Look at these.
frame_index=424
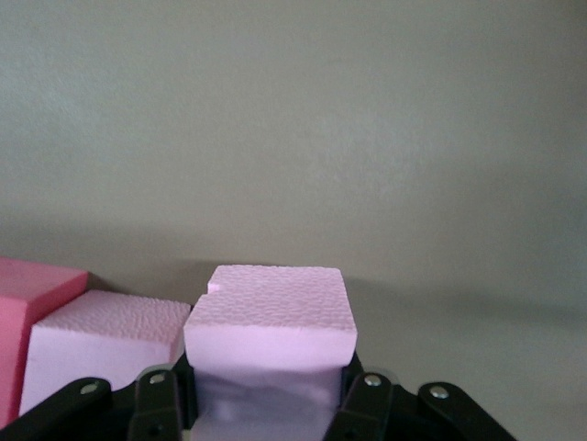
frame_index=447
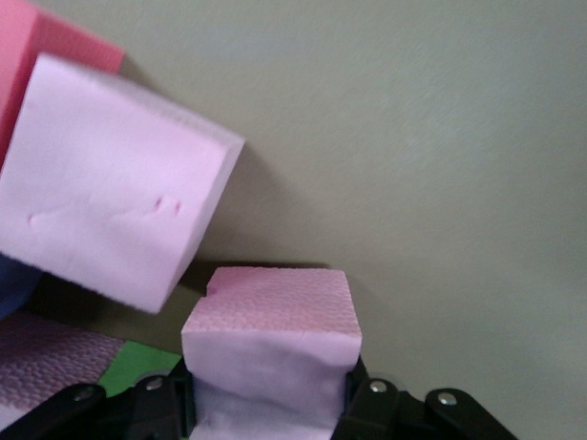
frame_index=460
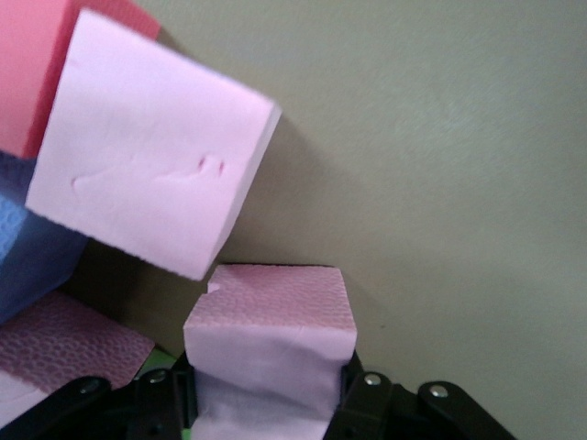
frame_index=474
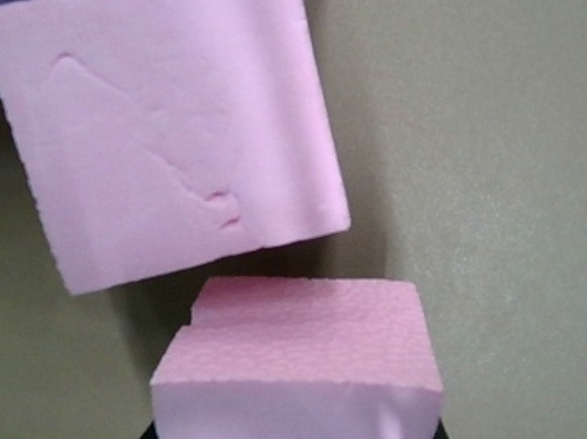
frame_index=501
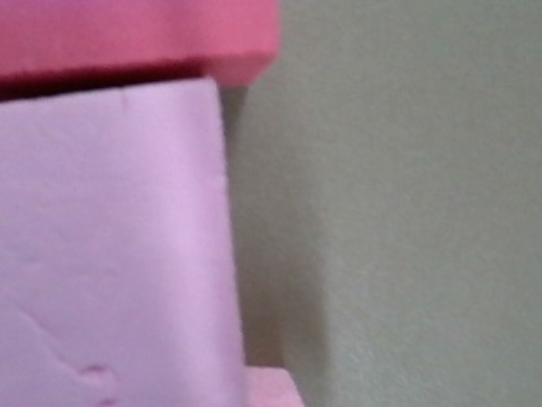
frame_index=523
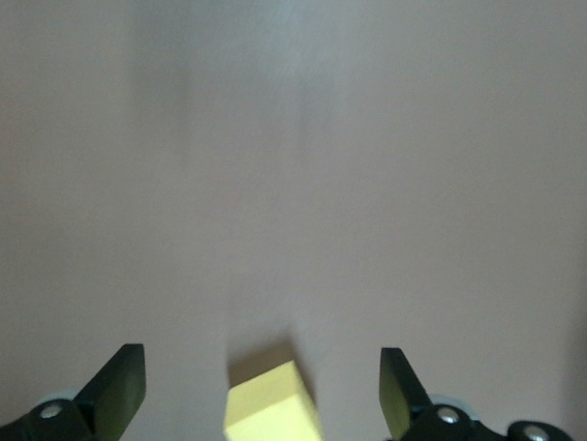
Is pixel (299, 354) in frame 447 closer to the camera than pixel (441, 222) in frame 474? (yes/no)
yes
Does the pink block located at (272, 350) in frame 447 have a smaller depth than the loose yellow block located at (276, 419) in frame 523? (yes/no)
yes
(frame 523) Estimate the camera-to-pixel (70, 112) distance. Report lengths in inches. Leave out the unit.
12.9
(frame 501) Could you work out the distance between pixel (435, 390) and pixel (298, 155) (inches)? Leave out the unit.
2.9
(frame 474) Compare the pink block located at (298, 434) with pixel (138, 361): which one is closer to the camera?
pink block located at (298, 434)
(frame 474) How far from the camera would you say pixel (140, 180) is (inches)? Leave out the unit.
4.9
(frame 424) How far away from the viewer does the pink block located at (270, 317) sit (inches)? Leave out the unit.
4.9
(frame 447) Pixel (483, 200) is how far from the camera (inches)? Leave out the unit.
7.1
